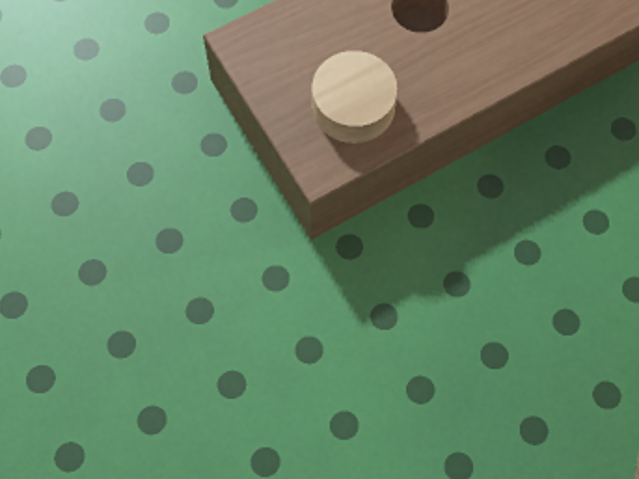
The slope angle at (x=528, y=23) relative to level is 0 degrees.
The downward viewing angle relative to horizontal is 69 degrees.
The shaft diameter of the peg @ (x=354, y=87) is 26 millimetres.
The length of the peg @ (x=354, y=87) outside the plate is 12 millimetres.
